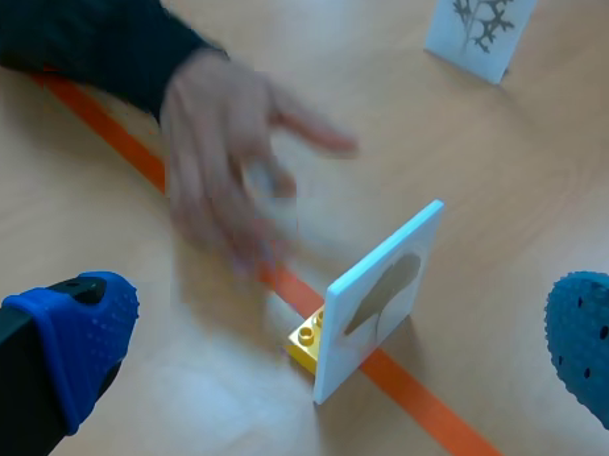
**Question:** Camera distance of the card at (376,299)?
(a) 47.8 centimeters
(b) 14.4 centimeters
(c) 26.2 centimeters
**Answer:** (c)

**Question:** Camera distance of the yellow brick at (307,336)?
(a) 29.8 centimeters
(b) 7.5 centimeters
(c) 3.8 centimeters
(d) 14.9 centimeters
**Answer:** (a)

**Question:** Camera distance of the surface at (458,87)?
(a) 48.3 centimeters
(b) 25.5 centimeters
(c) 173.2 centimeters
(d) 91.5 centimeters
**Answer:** (a)

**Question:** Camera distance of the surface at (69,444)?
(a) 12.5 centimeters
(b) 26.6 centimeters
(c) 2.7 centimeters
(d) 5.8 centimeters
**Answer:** (b)

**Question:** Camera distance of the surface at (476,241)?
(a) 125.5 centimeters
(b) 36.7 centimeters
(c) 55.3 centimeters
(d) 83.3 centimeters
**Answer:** (b)

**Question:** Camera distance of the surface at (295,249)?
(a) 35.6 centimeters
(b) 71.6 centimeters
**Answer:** (a)

